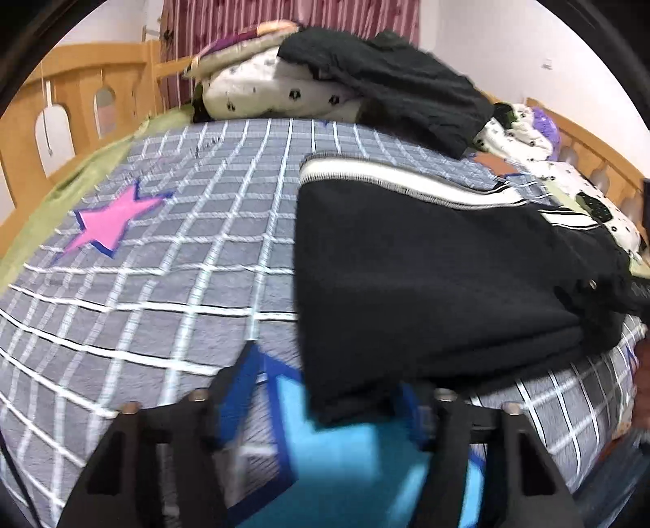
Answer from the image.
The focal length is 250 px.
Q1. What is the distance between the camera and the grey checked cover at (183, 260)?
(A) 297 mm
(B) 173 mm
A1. (B) 173 mm

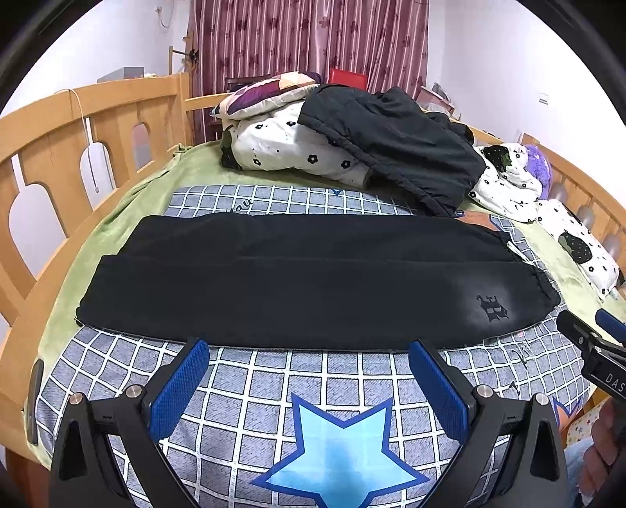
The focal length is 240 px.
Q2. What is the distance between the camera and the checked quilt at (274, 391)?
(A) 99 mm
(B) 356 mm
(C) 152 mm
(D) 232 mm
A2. (D) 232 mm

